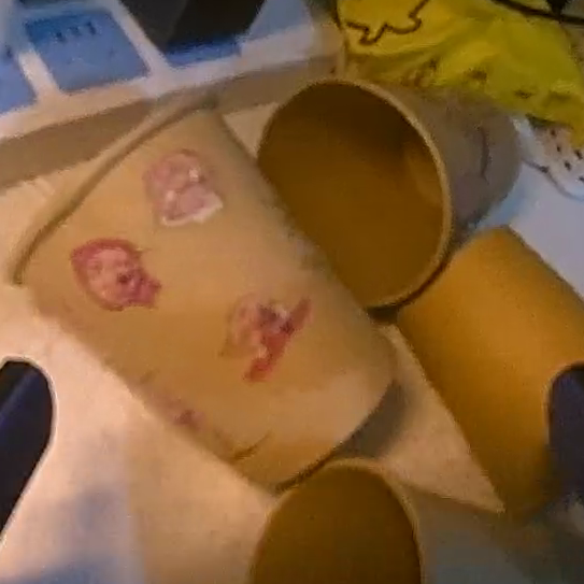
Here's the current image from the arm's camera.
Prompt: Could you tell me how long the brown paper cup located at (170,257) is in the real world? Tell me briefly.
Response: 8.5 centimeters, roughly.

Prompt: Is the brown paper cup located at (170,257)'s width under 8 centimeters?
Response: yes

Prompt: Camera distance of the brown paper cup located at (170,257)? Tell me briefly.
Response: Roughly 14.4 centimeters.

